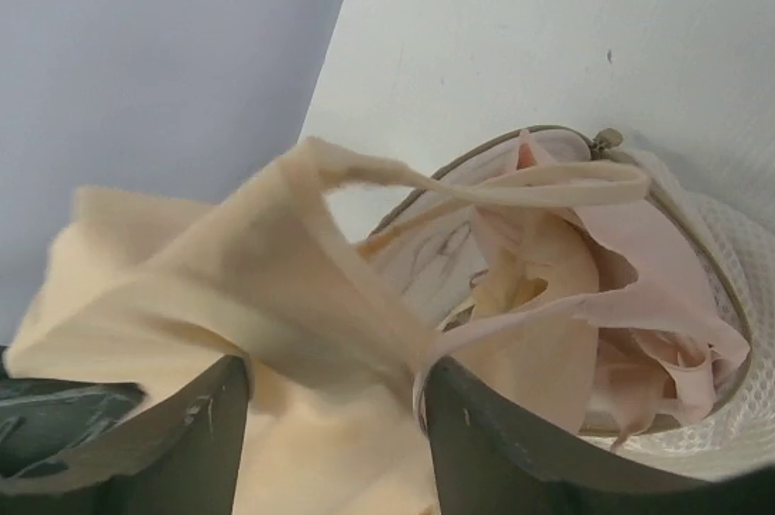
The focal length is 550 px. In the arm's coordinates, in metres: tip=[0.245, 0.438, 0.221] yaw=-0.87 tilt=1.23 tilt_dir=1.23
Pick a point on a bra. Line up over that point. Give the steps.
Bra: pixel (283, 318)
Spot straight below the gripper: (336, 361)
Error right in the picture ≈ 0.010 m, after correcting for the viewing angle (in raw pixels, the point is left of the landing spot)
Error up in the picture ≈ 0.011 m
Picture right, in the arm's axes = (cos(yaw), sin(yaw)) = (cos(-0.87), sin(-0.87)) = (0.645, -0.764)
Picture up, in the arm's axes = (-sin(yaw), cos(yaw)) = (0.764, 0.645)
Move = error right × picture right + error up × picture up = 0.010 × (0.645, -0.764) + 0.011 × (0.764, 0.645) = (0.015, -0.001) m
New position = tip + move = (0.245, 0.438) + (0.015, -0.001) = (0.260, 0.437) m
Distance to move = √(0.015² + (-0.001)²) = 0.015 m
Lined up to begin with (within 0.02 m)? 0.015 < 0.02, so yes
